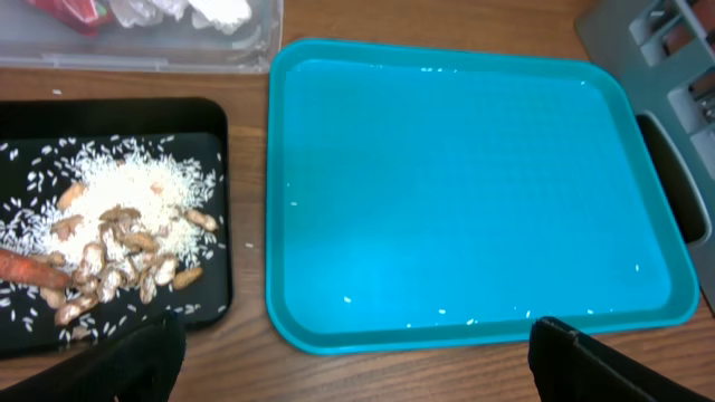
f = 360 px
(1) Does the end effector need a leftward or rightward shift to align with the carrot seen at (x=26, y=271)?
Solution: left
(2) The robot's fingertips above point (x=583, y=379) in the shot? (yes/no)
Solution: yes
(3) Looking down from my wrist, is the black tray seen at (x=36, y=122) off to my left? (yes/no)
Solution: yes
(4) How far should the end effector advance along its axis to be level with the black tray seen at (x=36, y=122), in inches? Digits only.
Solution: 8.4
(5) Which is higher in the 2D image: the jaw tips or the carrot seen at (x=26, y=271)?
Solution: the carrot seen at (x=26, y=271)
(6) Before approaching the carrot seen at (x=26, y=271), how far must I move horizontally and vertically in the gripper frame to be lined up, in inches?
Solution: left: 9.2, down: 3.3
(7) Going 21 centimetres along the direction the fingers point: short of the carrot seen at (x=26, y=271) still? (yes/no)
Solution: no
